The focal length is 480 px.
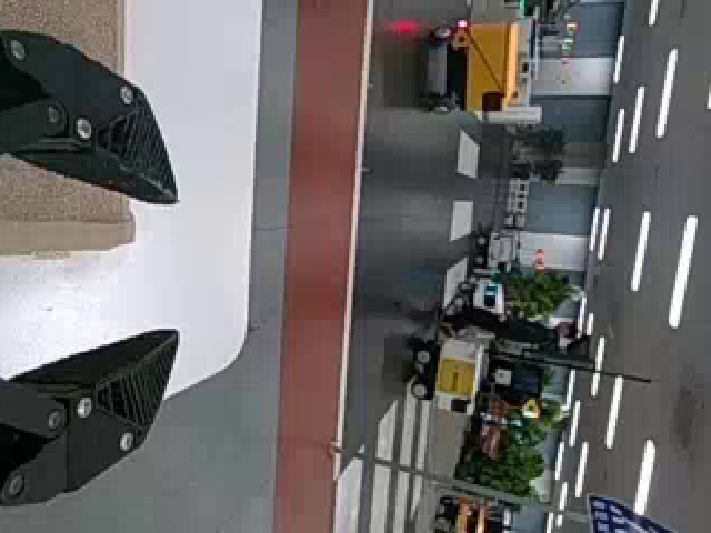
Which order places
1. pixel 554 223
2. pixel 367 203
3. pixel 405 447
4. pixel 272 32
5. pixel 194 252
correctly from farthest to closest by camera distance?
pixel 554 223, pixel 405 447, pixel 367 203, pixel 272 32, pixel 194 252

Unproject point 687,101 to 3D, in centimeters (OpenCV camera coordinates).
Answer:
(437.1, -218.1, 636.1)

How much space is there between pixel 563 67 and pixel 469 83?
972.4 centimetres

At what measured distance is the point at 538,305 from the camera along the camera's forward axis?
867.2 cm

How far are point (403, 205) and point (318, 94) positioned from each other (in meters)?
1.908

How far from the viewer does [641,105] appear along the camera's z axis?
30.125 feet

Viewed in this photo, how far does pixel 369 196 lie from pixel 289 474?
1.927 meters

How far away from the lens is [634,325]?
296.29 inches

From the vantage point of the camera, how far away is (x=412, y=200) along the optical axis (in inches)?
179.38

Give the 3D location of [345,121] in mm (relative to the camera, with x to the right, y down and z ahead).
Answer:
(-62, -877, 2902)

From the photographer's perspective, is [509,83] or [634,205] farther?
[634,205]

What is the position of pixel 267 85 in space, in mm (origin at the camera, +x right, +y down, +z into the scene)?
(-379, -781, 2066)

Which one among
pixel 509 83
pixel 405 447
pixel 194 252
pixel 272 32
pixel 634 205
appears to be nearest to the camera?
pixel 194 252

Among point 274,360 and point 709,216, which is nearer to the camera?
point 274,360

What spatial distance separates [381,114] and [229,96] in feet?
10.510

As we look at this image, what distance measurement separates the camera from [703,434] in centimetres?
431.5

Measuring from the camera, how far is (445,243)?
20.750ft

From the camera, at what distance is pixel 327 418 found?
3234mm

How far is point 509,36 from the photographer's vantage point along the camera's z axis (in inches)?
161.78

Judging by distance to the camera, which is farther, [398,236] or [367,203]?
[398,236]

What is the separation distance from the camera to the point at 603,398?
8.555 m

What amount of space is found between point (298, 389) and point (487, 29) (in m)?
3.394

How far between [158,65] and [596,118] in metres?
14.120
